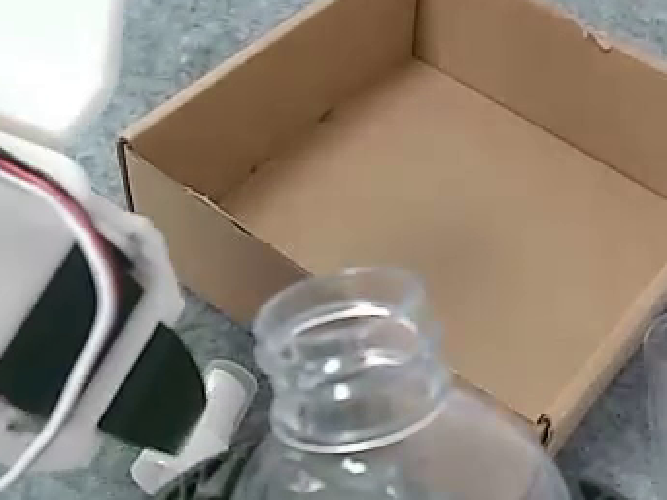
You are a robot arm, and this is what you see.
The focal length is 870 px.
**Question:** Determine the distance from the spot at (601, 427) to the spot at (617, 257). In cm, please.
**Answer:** Somewhere around 8.5cm.

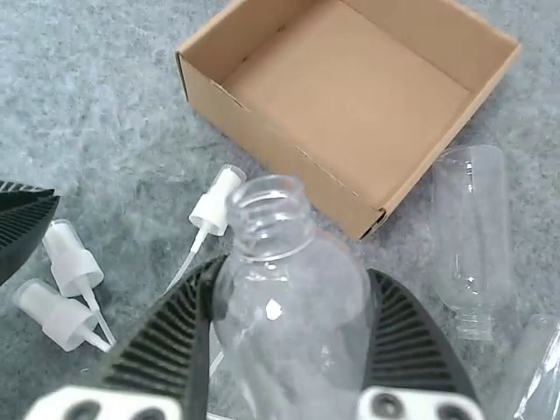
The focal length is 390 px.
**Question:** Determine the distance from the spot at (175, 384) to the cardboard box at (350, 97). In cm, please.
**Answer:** Somewhere around 25.7cm.

